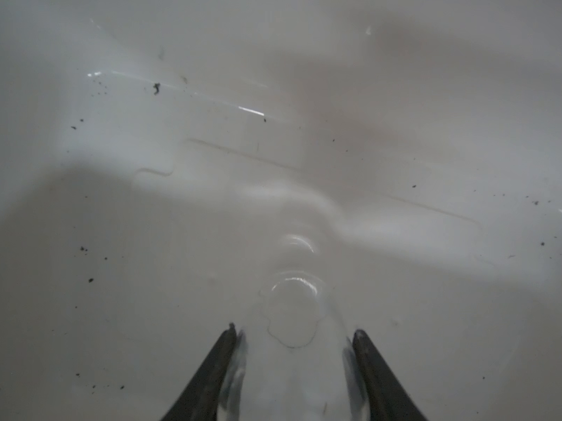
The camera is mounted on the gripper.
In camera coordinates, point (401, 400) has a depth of 0.059 m.
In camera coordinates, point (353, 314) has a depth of 0.139 m.
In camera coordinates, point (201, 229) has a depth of 0.130 m.
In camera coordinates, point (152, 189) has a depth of 0.127 m.
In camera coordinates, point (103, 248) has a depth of 0.136 m.
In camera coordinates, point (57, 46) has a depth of 0.110 m.
